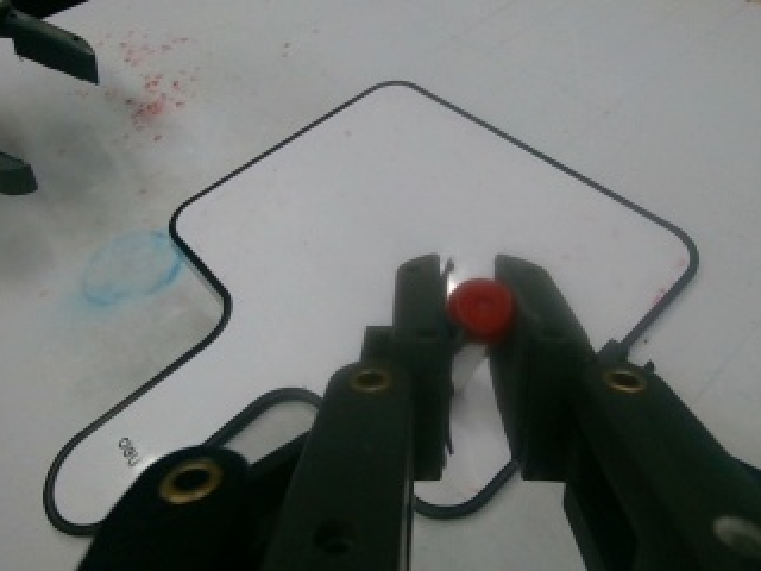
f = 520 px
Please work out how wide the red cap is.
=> 11mm
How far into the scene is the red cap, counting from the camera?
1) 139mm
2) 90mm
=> 2) 90mm
